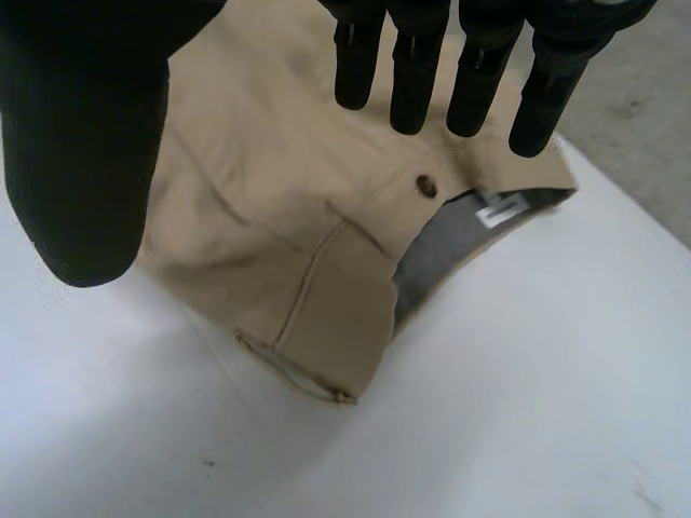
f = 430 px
Query: Which one is deeper in the image, point (x=29, y=406) or point (x=600, y=482)?
[1] point (x=600, y=482)
[2] point (x=29, y=406)
Result: [1]
Query: From the camera, how far is point (x=586, y=271)?
[1] 748 millimeters
[2] 1089 millimeters
[3] 352 millimeters
[4] 513 millimeters
Result: [3]
Query: What's the depth to point (x=270, y=440)?
[1] 608 millimeters
[2] 176 millimeters
[3] 327 millimeters
[4] 94 millimeters
Result: [2]
Query: Is it point (x=622, y=229) or point (x=421, y=380) that's closer to the camera?
[1] point (x=622, y=229)
[2] point (x=421, y=380)
Result: [2]
Query: Please tell me the depth of point (x=676, y=120) as seen from the camera.
[1] 228 millimeters
[2] 473 millimeters
Result: [2]
Query: Next, the distance between point (x=586, y=271) and point (x=622, y=229).
[1] 132 millimeters
[2] 517 millimeters
[3] 261 millimeters
Result: [1]
